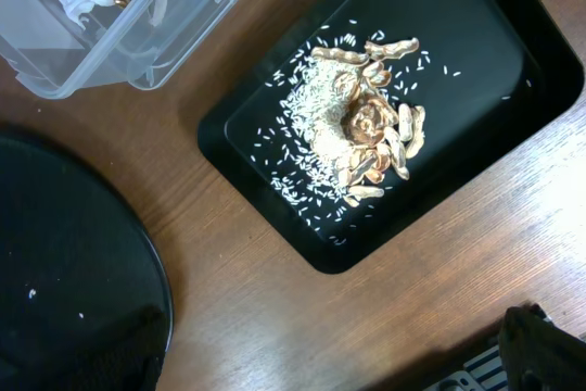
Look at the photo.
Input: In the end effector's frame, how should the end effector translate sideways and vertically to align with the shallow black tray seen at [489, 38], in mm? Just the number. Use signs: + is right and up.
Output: [129, 68]
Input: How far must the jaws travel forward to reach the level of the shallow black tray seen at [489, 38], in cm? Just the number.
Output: 24.3
